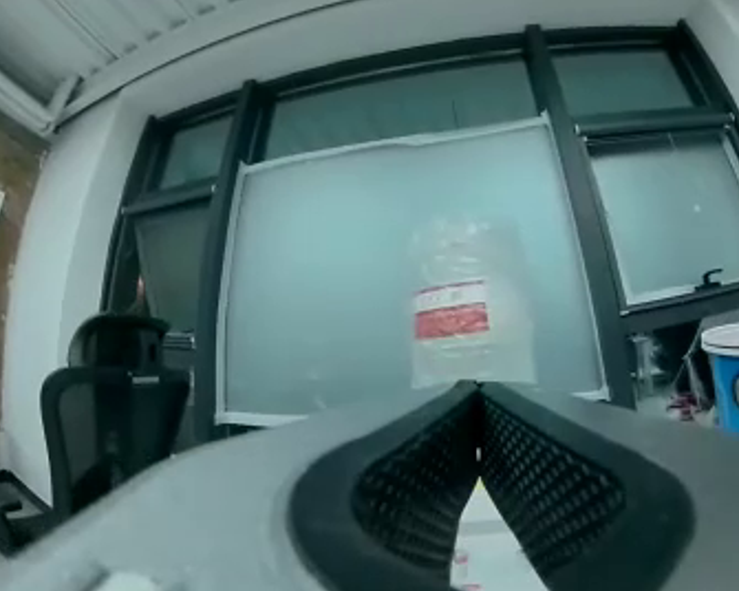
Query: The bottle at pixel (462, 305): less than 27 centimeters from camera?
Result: No.
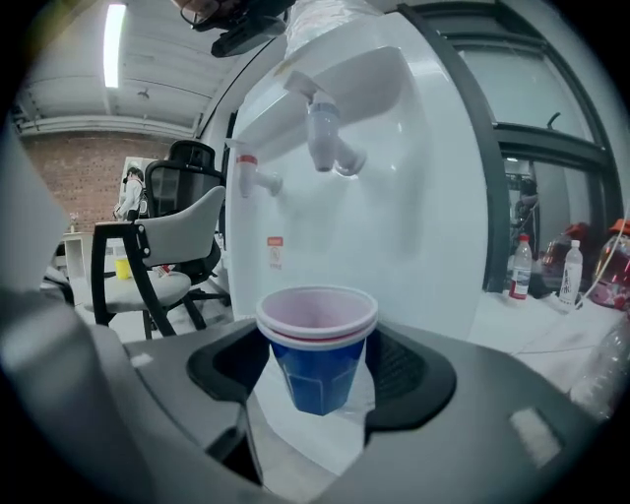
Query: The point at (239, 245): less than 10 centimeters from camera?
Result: No.
